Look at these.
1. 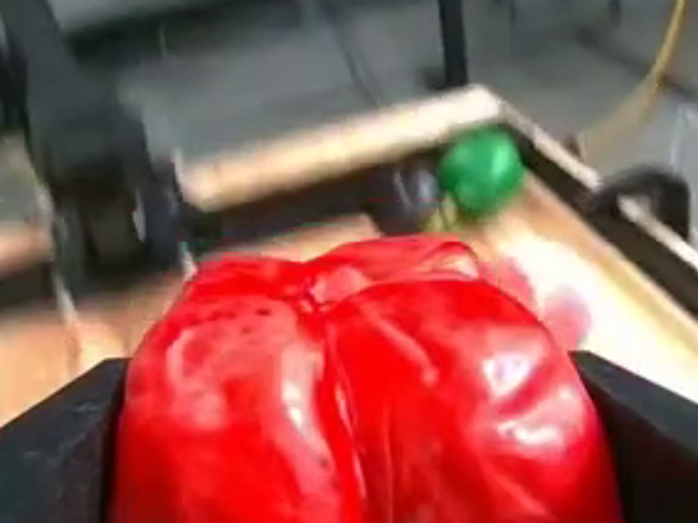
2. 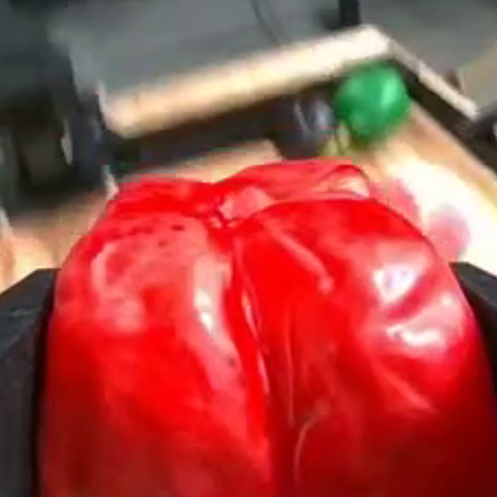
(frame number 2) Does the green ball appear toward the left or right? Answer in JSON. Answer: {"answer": "right"}
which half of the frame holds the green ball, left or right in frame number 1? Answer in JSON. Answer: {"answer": "right"}
